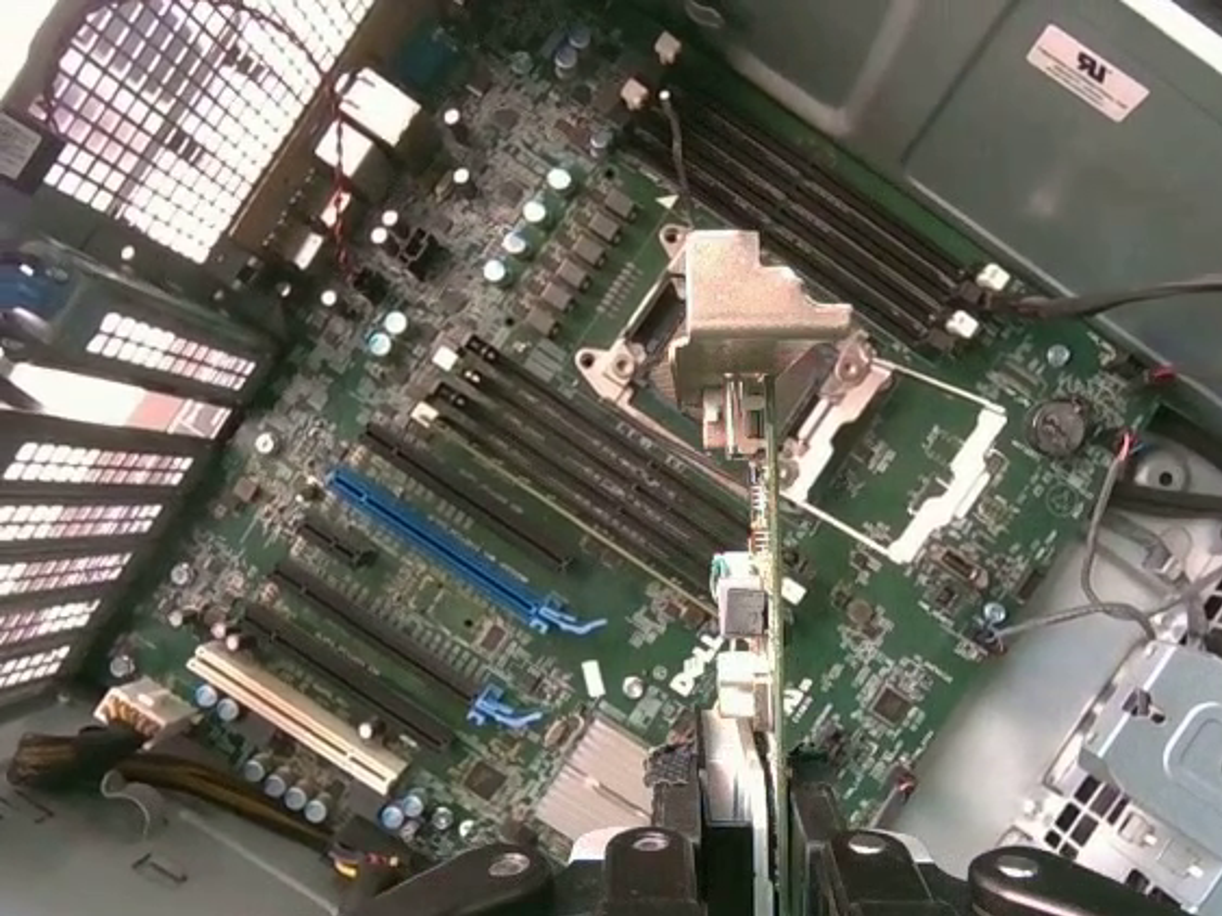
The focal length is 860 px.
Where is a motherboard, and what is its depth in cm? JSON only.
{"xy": [437, 613], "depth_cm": 32.1}
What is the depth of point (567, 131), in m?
0.316
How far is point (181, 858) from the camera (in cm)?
27.5
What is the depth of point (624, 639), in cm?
32.4
